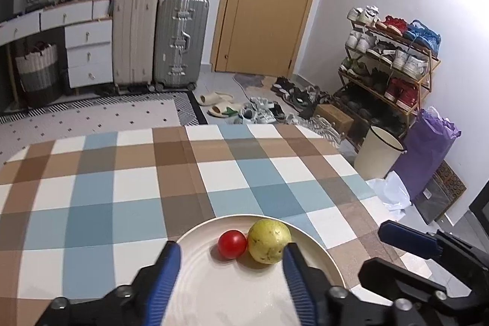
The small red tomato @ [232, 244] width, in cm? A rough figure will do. Roughly 3cm.
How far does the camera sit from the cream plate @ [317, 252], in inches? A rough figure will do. Roughly 10in.
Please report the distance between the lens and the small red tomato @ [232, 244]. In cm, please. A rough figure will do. Roughly 23cm.
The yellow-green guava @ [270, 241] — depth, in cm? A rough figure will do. Roughly 22cm.
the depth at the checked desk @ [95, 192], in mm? Roughly 282mm.
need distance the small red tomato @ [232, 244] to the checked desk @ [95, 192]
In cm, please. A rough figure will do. Roughly 20cm.
